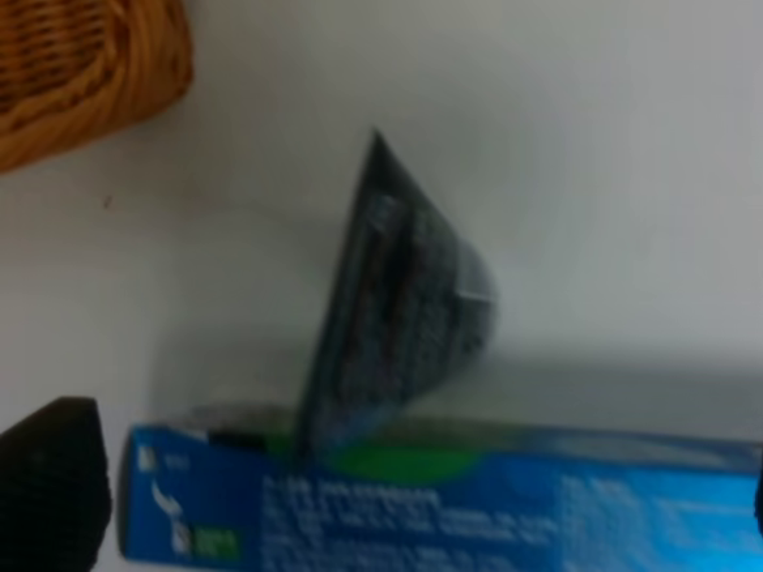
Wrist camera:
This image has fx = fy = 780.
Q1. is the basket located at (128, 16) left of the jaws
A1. Yes.

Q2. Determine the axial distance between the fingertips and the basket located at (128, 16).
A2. 176 mm.

